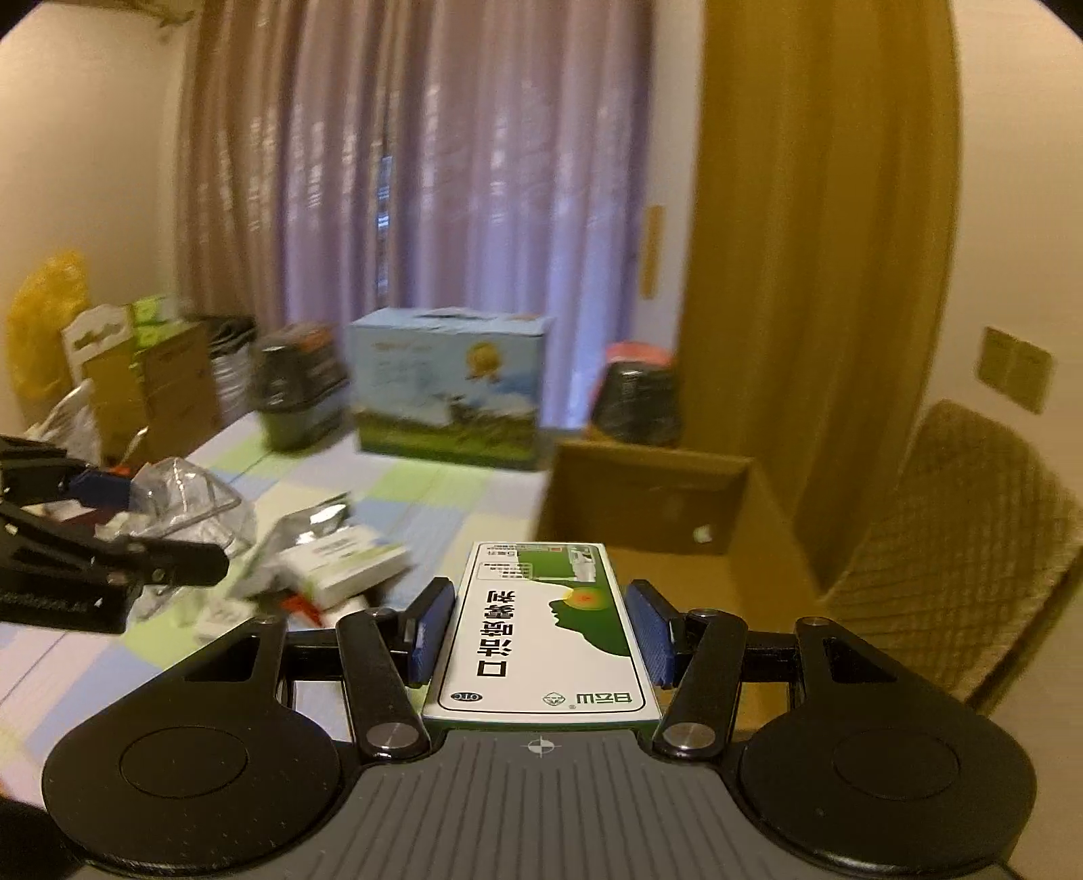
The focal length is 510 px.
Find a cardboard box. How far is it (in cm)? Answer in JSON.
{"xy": [445, 383], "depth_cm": 68.2}
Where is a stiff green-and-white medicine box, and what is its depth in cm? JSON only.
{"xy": [539, 643], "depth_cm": 10.5}
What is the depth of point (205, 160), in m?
1.411
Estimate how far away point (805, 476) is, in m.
0.872
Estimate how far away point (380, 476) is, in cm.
70.0
